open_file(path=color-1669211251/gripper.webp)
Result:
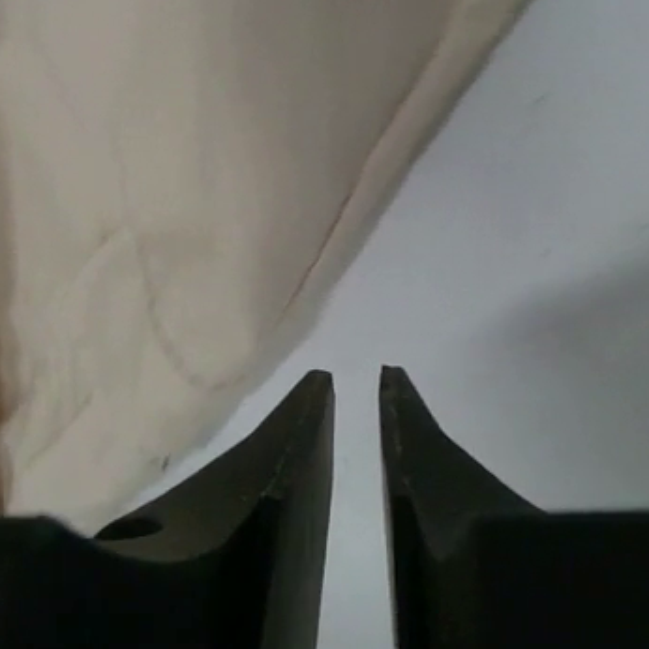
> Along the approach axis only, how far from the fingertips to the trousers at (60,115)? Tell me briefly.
The axial distance from the jaws to the trousers at (60,115) is 14.4 centimetres.
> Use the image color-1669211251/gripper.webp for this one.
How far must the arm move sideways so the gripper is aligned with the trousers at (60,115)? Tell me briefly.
The off-center distance of the trousers at (60,115) from the gripper centerline is 11.3 centimetres left.
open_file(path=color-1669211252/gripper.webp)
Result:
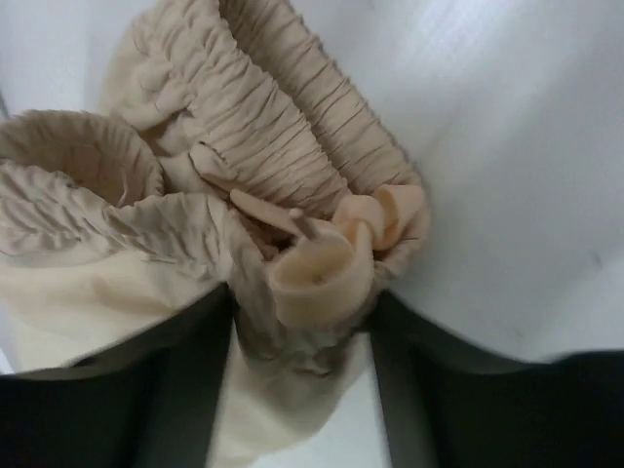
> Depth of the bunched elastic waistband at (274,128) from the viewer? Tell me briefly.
The bunched elastic waistband at (274,128) sits 12.2 centimetres from the camera.
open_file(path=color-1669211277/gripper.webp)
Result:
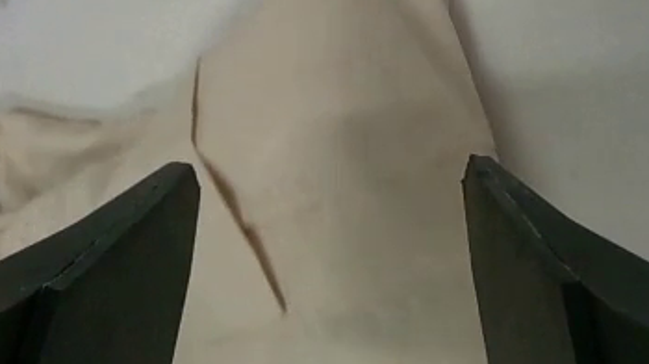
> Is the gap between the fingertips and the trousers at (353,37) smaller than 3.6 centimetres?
No.
